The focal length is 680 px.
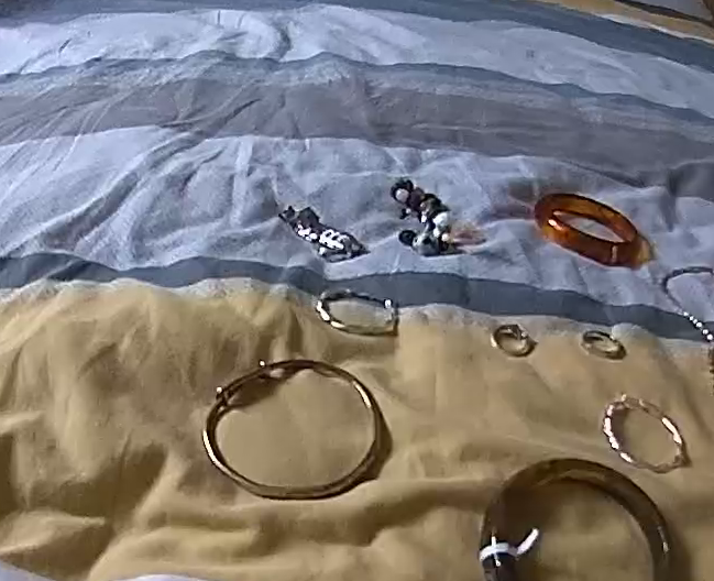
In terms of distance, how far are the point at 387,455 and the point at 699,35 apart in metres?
1.474

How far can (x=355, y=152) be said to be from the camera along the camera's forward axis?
1.609 feet

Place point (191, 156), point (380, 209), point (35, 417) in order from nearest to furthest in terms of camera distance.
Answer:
point (35, 417), point (380, 209), point (191, 156)

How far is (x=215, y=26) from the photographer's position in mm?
863

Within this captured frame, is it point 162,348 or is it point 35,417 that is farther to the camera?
point 162,348

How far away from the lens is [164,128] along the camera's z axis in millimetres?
509

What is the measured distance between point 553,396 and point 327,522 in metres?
0.122

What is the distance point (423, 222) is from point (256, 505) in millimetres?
229

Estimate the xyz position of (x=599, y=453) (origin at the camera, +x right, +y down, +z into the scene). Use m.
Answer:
(0.100, 0.062, 0.260)

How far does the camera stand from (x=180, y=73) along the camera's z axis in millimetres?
658

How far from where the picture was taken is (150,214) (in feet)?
1.288

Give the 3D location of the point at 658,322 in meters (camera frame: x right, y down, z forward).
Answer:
(0.167, 0.010, 0.351)

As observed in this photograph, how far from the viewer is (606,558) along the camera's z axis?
218 mm

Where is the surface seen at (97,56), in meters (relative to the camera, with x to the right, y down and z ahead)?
(-0.296, -0.298, 0.744)

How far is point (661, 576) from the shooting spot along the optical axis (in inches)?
8.34

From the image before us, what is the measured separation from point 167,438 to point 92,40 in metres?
0.767

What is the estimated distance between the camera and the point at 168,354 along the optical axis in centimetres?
28.1

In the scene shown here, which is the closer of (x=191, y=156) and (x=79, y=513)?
(x=79, y=513)

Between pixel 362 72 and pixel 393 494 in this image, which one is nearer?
pixel 393 494

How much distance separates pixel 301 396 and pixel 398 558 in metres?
0.085

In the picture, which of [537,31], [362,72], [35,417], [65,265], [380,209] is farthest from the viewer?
[537,31]

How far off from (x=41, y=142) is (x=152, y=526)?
0.387 meters

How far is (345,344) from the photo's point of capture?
305 millimetres
